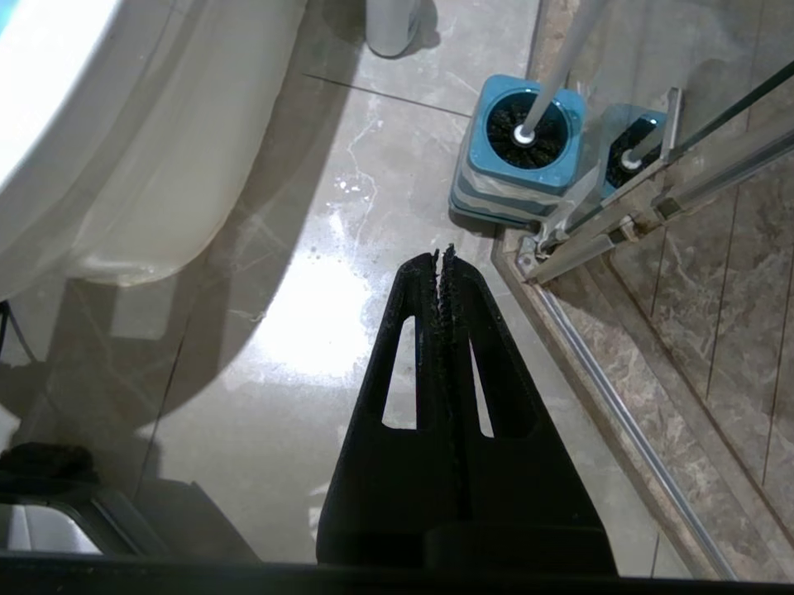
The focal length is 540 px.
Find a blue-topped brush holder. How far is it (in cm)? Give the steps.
Pixel: (508, 188)
Opposite edges: (463, 139), (576, 167)
Apparent size = sqrt((576 - 463)^2 + (167 - 139)^2) = 116 px
Actual size ≈ 10.8 cm
Depth = focal length * actual size / apparent size = 540 * 10.8 / 116 = 50.3 cm
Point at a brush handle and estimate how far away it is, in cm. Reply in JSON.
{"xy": [574, 34], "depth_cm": 36.1}
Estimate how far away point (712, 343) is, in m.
0.62
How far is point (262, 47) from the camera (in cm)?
58.2
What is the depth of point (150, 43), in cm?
30.2
